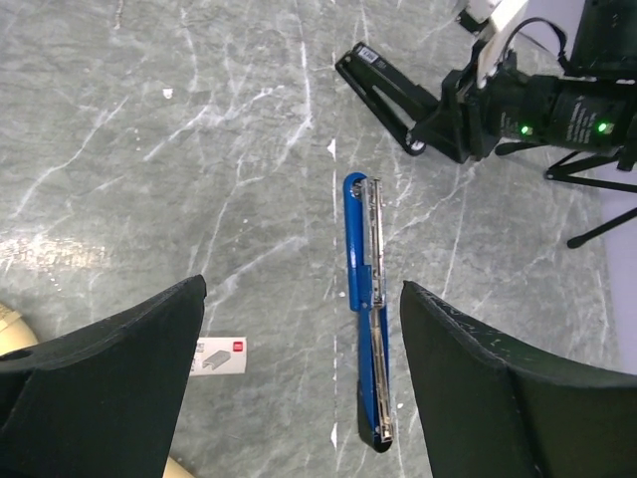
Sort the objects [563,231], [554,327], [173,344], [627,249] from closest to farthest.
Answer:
[173,344] → [554,327] → [563,231] → [627,249]

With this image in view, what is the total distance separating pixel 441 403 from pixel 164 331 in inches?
3.06

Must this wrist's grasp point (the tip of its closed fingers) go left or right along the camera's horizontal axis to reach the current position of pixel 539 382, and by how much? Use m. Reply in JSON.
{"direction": "right", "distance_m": 0.039}

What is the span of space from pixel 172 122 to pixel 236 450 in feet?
0.971

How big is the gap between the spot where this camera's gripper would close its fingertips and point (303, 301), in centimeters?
24.4

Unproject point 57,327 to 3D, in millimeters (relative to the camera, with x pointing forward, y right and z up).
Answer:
(286, -193, -63)

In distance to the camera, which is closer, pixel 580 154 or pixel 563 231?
pixel 580 154

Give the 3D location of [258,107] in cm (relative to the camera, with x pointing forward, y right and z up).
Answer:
(39.7, -6.0, 13.7)

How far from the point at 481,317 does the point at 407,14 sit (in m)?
0.426

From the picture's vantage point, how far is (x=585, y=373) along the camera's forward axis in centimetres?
6.6

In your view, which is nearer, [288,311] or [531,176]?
[288,311]

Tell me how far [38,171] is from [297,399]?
0.958 ft

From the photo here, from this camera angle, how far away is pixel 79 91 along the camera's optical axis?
31.6cm

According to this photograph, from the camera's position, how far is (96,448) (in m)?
0.077

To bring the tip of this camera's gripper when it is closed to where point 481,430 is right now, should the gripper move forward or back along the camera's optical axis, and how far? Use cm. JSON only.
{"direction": "back", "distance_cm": 7.3}

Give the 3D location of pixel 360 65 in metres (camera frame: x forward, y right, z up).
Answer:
(0.448, 0.050, 0.203)

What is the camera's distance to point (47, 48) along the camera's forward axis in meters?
0.310

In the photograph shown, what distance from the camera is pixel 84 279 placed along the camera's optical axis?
11.77 inches

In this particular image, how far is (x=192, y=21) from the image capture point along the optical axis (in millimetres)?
376

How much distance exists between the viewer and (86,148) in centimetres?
31.3

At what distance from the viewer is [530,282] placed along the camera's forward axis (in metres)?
0.584

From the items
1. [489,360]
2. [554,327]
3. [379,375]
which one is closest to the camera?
[489,360]

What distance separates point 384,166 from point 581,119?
209 millimetres

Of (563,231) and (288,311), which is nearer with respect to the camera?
(288,311)

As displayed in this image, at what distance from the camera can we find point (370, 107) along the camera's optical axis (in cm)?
47.1

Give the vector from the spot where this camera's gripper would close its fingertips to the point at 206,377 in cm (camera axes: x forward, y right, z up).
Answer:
(18.4, -8.9, -9.9)

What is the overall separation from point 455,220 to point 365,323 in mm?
211
